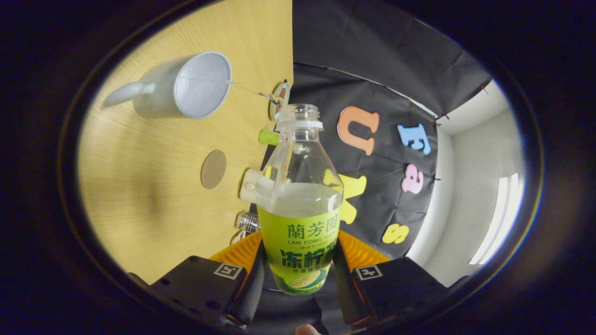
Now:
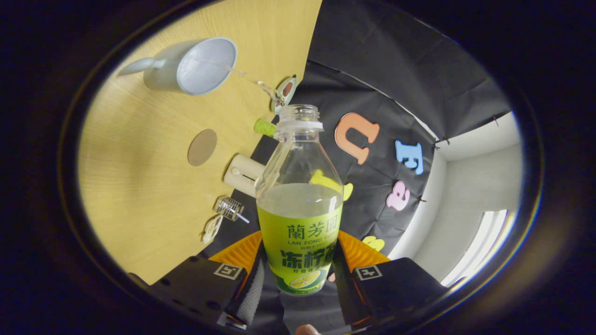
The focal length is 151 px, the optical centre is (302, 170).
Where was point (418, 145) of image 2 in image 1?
[420, 125]
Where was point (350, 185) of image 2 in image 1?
[363, 177]
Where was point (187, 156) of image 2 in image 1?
[200, 180]
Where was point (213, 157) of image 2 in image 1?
[226, 175]
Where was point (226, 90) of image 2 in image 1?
[224, 107]
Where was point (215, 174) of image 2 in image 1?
[231, 192]
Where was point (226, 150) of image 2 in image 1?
[237, 167]
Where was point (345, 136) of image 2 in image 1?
[348, 130]
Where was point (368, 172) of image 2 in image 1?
[378, 161]
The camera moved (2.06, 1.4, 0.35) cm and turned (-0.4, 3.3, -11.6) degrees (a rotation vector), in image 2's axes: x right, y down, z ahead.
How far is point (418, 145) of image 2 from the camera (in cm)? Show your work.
In image 1: (420, 125)
Lens distortion: too large to triangulate
Depth by eye ≈ 94.3 cm
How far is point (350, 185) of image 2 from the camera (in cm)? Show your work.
In image 1: (363, 177)
Lens distortion: small
With the camera's turn undone = (363, 177) rotated by (0.4, -3.3, 11.6) degrees = (351, 187)
Shift in y = 187 - 185 = 2 px, too small to triangulate
Depth by eye ≈ 87.6 cm
